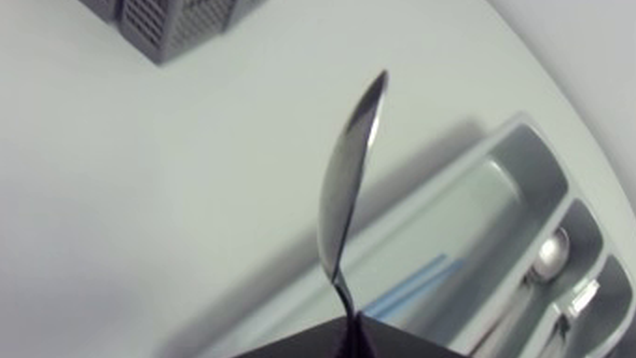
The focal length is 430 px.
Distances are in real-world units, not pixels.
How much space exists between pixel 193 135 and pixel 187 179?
34 mm

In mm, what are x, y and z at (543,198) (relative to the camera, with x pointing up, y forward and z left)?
(-15, 354, -208)

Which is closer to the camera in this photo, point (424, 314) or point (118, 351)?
point (118, 351)

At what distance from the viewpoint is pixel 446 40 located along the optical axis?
0.465 meters

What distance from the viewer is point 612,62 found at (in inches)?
19.55

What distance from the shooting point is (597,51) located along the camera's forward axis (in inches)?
20.03

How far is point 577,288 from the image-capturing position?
30.2 centimetres

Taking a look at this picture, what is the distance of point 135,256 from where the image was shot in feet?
0.730

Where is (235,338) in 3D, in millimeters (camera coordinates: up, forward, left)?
(-75, 189, 40)

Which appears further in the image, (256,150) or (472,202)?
(472,202)

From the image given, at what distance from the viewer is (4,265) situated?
0.186 meters

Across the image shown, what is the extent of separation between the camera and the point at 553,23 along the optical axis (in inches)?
21.38

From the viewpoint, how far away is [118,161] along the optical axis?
244 mm

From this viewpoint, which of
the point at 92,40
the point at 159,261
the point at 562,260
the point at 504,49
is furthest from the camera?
the point at 504,49

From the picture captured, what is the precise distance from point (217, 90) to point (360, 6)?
0.207 meters

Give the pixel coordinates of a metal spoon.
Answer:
(349, 179)

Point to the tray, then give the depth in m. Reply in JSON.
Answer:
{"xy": [498, 179], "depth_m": 0.382}

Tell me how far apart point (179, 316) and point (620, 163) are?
0.645 metres

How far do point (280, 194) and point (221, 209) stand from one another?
0.139 ft
